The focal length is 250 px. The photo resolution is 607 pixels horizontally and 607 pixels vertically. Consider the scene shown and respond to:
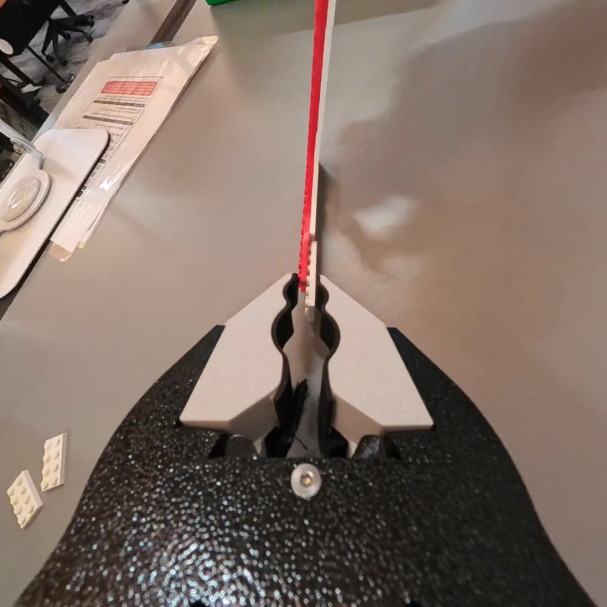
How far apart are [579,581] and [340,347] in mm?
126

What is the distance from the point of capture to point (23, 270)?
26.4cm

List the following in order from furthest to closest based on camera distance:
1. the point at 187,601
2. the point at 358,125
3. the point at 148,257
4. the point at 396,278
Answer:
the point at 148,257 → the point at 358,125 → the point at 396,278 → the point at 187,601

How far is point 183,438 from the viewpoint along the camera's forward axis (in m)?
0.06

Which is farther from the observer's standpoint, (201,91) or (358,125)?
(201,91)

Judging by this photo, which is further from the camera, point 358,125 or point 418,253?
point 358,125

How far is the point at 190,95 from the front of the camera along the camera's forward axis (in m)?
0.28

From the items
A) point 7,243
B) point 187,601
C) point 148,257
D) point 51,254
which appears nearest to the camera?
point 187,601

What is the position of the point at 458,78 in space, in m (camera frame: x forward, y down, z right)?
(0.181, -0.160, 0.110)

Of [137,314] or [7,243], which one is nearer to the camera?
[137,314]

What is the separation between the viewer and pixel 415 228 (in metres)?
0.16

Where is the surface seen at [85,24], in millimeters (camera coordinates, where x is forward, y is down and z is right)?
(2893, -3173, -2473)

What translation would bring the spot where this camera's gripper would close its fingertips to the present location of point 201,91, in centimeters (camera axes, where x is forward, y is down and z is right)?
(12.7, -21.7, -11.2)

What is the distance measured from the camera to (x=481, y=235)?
0.14 metres

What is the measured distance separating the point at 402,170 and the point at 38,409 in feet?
1.08

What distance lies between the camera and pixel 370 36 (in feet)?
0.73

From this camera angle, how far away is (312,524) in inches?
1.74

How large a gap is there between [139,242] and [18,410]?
6.58 inches

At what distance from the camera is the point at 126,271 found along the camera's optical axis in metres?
0.22

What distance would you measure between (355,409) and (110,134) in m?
0.41

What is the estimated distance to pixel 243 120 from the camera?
240 millimetres

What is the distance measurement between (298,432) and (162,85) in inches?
15.93

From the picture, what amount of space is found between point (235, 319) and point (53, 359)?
222 millimetres

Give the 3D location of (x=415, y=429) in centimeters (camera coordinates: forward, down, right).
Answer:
(6.3, 3.1, 2.8)

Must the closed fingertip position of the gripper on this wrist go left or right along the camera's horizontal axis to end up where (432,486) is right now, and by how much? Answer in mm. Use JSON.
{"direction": "right", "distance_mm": 25}

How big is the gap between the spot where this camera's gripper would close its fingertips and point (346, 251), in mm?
36

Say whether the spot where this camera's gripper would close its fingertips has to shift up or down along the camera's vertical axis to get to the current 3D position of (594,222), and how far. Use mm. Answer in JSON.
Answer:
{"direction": "up", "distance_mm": 26}
